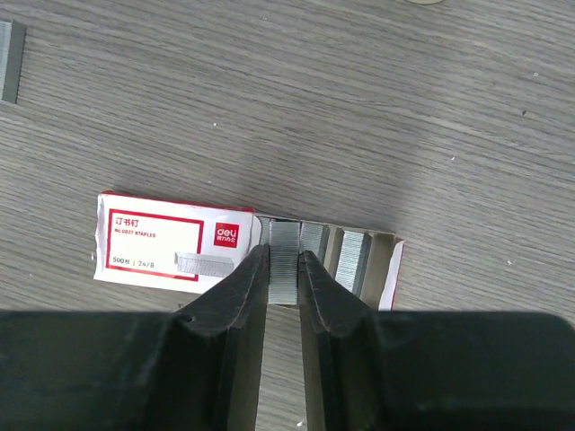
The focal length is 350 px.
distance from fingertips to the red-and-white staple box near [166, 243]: 2.0 inches
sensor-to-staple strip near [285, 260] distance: 5.8 inches
